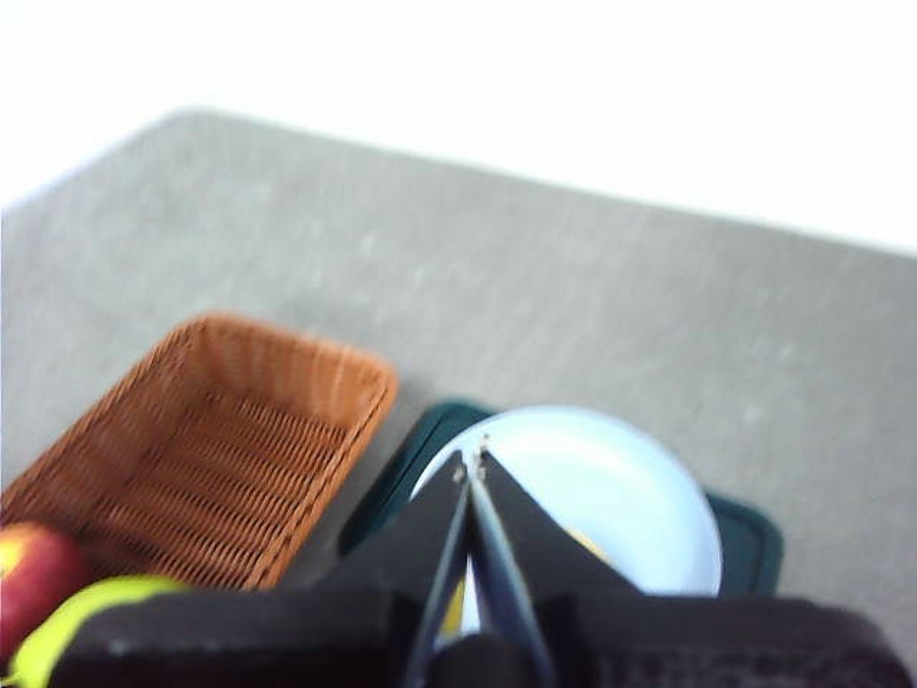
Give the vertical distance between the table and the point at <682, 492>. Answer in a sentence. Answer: Measured up from the table, the point at <682, 492> is at 3.0 centimeters.
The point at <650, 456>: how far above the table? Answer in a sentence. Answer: Measured up from the table, the point at <650, 456> is at 2.8 centimeters.
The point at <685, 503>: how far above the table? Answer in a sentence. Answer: Relative to the table, the height of the point at <685, 503> is 2.9 centimeters.
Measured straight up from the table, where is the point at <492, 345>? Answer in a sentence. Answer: The point at <492, 345> is 0.0 centimeters above the table.
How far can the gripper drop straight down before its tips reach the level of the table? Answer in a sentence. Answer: The tool tip's height over the table is 30.3 centimeters.
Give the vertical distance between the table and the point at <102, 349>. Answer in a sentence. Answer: Measured up from the table, the point at <102, 349> is at 0.0 centimeters.
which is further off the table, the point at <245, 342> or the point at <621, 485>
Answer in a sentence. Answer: Of the point at <245, 342> and the point at <621, 485>, the point at <245, 342> is higher.
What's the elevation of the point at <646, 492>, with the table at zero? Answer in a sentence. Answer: Measured up from the table, the point at <646, 492> is at 1.8 centimeters.
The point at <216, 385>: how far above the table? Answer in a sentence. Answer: The point at <216, 385> is 1.8 centimeters above the table.
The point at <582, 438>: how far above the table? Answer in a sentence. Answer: Measured up from the table, the point at <582, 438> is at 2.4 centimeters.
